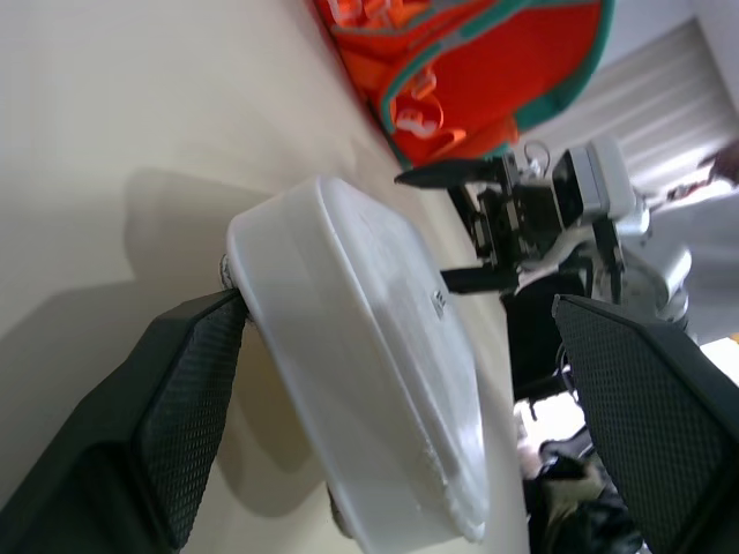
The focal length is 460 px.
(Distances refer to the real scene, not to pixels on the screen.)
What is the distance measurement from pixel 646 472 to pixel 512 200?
23.9 centimetres

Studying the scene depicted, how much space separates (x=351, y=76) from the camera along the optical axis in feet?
1.29

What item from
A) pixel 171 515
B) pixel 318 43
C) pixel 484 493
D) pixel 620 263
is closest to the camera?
pixel 171 515

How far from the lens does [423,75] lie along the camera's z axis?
0.37m

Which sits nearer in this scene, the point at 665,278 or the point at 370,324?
the point at 370,324

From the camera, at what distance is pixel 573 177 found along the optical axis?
247mm

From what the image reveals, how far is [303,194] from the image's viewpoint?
9.0 centimetres

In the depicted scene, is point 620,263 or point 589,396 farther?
point 620,263

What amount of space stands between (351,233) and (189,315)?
33mm

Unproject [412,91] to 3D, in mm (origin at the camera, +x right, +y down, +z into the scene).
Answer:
(37, -162, 391)

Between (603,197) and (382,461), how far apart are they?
0.21 m

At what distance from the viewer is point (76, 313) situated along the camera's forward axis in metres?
0.09

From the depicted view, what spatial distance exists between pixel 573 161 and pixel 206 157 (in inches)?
7.56

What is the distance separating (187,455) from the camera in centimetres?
6.9

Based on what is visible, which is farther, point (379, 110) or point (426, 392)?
point (379, 110)

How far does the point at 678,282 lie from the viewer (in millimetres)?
319

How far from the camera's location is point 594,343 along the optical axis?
86 millimetres

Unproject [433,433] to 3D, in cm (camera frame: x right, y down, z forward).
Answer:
(1.2, 2.8, 8.2)

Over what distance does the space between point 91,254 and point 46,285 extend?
1.4 cm

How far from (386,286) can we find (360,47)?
0.34m

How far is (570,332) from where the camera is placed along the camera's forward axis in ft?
0.32

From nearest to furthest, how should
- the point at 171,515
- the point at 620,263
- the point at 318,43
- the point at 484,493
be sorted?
the point at 171,515, the point at 484,493, the point at 620,263, the point at 318,43

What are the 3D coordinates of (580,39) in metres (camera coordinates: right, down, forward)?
(0.184, -0.210, 0.393)
